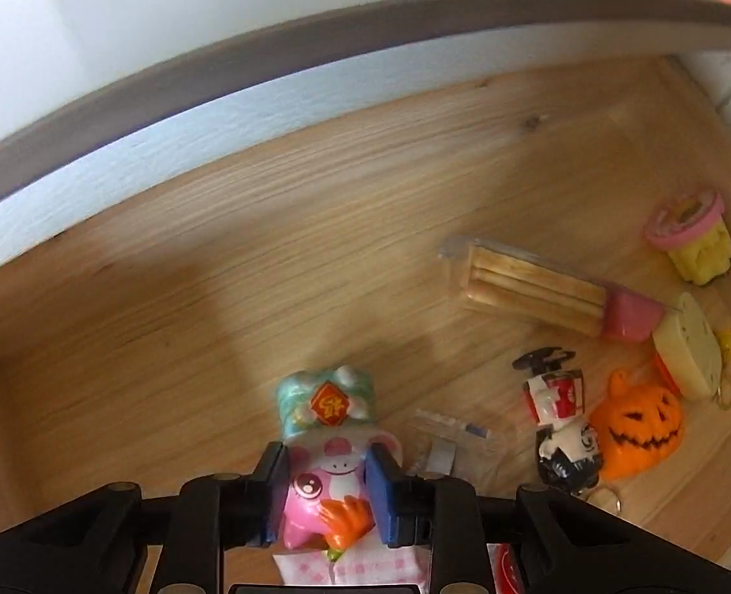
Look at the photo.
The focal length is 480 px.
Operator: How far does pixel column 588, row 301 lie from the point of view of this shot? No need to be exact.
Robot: It's about 8 inches away.
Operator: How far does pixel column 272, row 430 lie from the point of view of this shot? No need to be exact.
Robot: It's about 7 inches away.
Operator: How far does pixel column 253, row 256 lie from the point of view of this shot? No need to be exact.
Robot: It's about 8 inches away.
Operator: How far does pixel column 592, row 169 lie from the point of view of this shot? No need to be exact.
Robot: It's about 9 inches away.
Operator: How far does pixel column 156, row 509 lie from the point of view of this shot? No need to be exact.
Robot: It's about 3 inches away.
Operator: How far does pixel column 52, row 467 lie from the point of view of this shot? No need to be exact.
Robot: It's about 6 inches away.
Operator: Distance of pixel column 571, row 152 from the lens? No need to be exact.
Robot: I'd say 9 inches.
